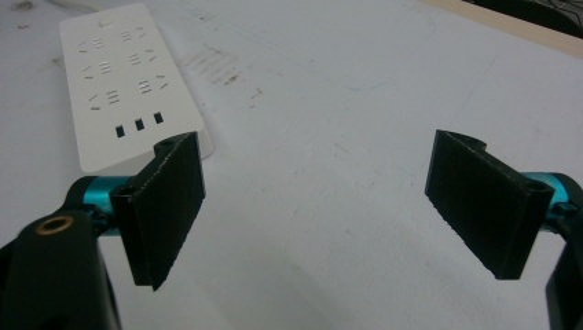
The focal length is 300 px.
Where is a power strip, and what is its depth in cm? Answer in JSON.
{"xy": [132, 103], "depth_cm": 23.1}
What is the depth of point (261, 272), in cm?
18.6
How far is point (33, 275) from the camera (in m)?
0.051
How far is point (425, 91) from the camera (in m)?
0.282
